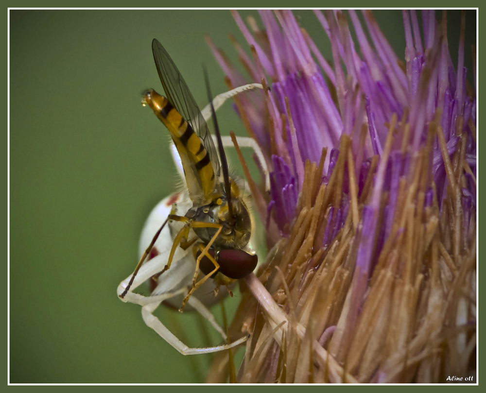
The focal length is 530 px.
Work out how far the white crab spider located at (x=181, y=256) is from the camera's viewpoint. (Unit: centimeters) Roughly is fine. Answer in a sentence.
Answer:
The z-distance from the camera to the white crab spider located at (x=181, y=256) is 3 centimeters.
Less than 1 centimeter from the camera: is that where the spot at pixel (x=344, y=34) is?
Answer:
No.
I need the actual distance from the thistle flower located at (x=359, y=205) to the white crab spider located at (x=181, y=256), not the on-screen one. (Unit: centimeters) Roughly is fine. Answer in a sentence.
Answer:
Taking depth into account, the thistle flower located at (x=359, y=205) and the white crab spider located at (x=181, y=256) are 1 centimeter apart.
